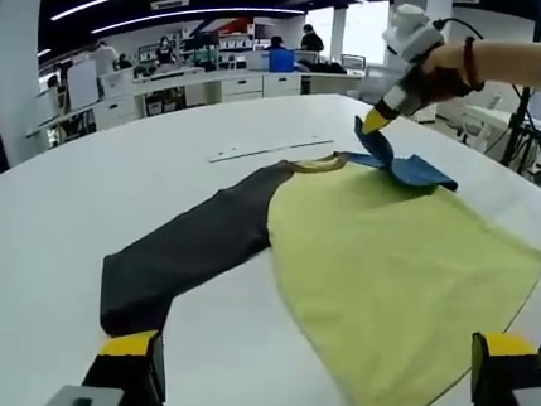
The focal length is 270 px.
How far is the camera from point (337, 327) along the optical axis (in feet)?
0.669

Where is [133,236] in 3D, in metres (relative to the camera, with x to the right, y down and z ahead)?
(-0.187, 0.041, 0.324)

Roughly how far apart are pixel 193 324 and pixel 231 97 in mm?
2344

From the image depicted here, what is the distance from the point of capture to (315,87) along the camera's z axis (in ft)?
10.293

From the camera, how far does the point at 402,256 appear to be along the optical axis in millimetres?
271

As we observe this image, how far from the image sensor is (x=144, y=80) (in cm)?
401.4

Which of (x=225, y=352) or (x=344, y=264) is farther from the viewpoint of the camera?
(x=344, y=264)

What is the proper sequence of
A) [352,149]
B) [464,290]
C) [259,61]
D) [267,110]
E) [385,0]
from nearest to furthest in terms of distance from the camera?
1. [464,290]
2. [352,149]
3. [267,110]
4. [259,61]
5. [385,0]

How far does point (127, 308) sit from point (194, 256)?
9.6 cm

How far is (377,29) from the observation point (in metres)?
4.515

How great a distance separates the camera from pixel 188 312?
0.225 m

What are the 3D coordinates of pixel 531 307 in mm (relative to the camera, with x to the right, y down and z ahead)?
(298, 117, 176)

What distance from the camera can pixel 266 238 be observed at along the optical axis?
0.307 metres

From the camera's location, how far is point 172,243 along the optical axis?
0.305 m

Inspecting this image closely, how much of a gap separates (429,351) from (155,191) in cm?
44.2

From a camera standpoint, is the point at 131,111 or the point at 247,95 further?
the point at 247,95

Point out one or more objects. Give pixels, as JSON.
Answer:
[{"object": "white table", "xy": [13, 256]}]

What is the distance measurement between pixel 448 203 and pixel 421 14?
300 millimetres
